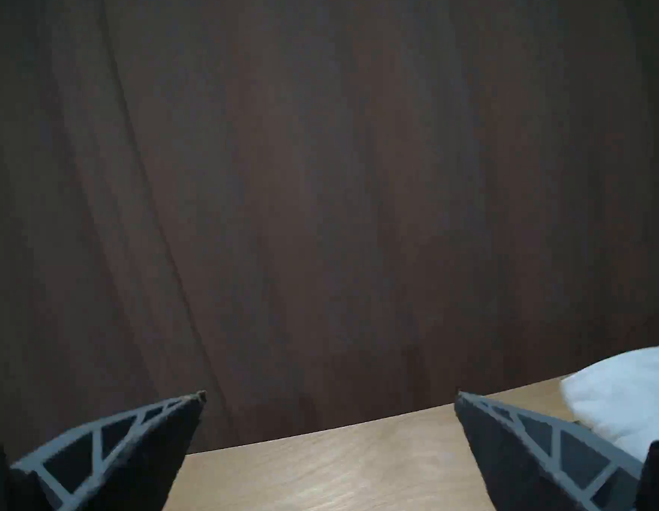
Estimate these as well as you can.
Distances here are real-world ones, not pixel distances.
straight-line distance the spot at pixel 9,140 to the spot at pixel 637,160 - 1324 mm
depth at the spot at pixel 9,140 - 716 mm
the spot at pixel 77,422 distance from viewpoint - 831 mm
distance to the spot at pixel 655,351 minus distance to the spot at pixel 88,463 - 85 mm
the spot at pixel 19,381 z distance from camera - 814 mm
